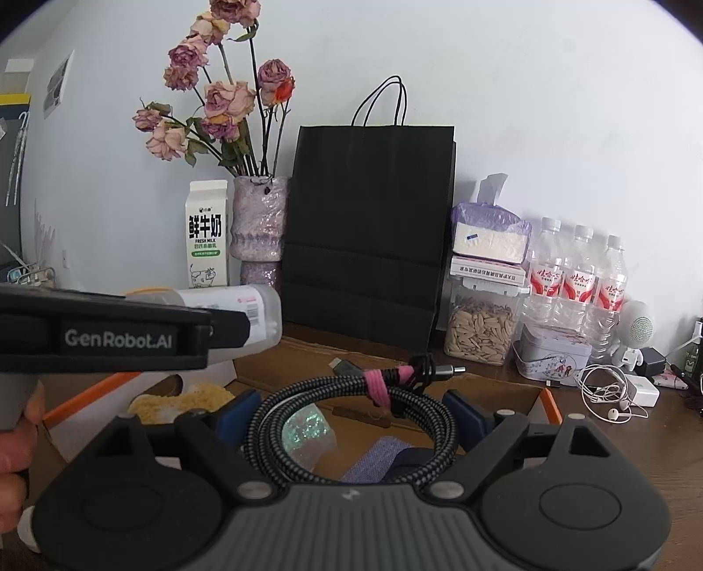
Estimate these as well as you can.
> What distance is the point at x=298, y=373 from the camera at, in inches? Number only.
12.6
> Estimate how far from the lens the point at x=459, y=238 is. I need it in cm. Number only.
39.4
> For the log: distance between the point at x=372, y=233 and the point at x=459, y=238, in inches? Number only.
5.1
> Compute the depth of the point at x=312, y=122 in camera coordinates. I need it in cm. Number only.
54.3
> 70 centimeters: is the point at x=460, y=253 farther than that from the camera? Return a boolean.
false
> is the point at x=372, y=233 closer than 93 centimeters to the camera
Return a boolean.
true
